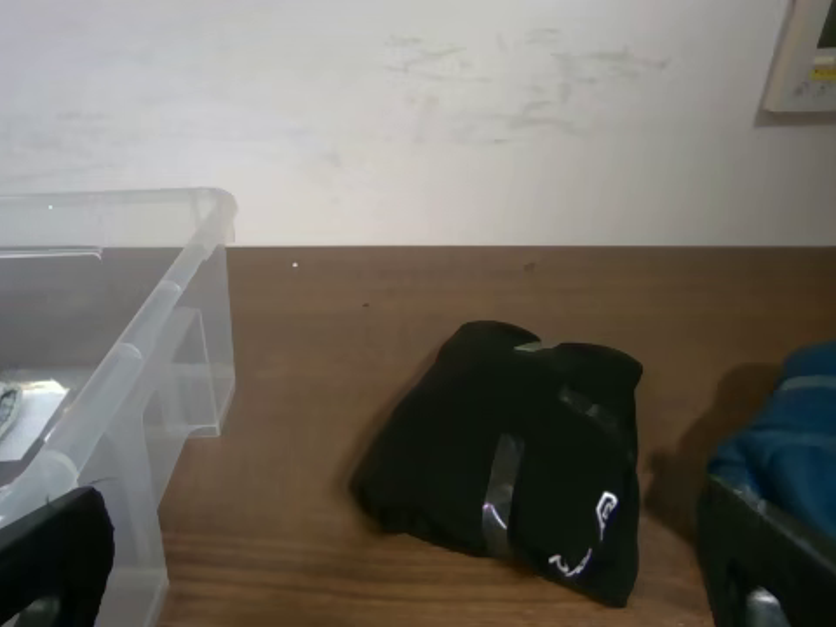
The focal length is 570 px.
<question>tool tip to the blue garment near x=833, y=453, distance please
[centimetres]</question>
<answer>27.9</answer>
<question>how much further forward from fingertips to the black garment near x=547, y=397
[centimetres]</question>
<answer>18.9</answer>
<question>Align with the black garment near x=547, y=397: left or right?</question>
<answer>right</answer>
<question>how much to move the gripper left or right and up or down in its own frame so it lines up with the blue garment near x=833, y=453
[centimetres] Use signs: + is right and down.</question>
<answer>21.6, 10.1</answer>
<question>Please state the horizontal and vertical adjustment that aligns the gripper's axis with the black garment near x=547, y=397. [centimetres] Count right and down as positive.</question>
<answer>9.1, 9.9</answer>
